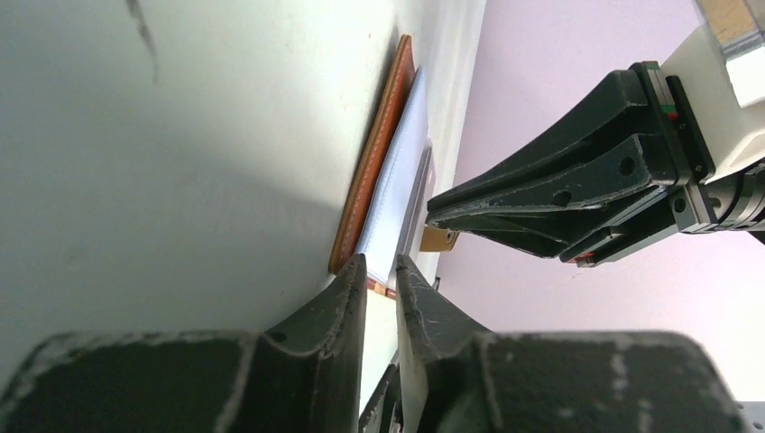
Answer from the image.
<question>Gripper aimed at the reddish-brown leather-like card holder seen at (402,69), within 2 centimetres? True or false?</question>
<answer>False</answer>
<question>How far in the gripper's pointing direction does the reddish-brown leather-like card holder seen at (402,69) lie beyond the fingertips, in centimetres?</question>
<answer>7.2 centimetres</answer>
